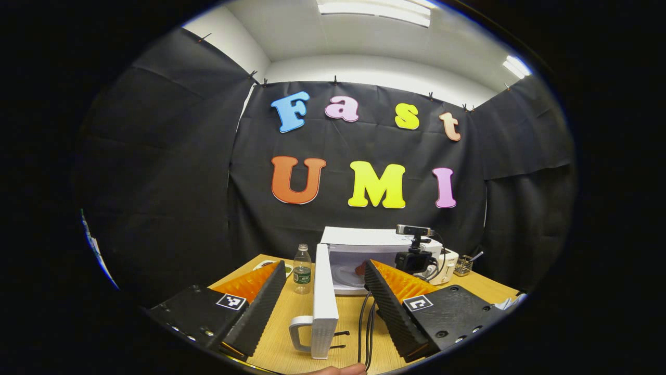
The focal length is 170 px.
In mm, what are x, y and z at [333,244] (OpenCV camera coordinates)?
(8, 170, 438)

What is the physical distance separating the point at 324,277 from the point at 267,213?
67.9cm

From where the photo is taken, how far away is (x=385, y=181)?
0.902m

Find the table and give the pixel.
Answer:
(276,349)

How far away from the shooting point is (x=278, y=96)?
3.091ft

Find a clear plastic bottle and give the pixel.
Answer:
(301, 268)

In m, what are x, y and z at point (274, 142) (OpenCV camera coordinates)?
(-0.328, -0.312, 0.901)

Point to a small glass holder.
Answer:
[462, 265]

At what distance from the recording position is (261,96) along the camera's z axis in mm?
921

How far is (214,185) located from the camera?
2.251 feet

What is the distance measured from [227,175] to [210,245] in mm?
434

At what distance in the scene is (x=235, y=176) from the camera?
0.824 meters

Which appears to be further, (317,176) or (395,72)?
(395,72)

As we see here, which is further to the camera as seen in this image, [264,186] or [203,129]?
[264,186]

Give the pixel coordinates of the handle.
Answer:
(295,335)

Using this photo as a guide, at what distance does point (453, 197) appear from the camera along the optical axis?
0.854 metres

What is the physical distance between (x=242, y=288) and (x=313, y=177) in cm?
82.4

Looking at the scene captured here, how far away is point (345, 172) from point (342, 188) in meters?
0.104

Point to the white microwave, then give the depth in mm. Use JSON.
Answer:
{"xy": [382, 245], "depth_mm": 443}

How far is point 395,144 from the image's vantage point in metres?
0.938

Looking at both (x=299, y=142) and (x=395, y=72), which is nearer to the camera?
(x=299, y=142)

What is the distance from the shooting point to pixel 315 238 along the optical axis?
0.847m
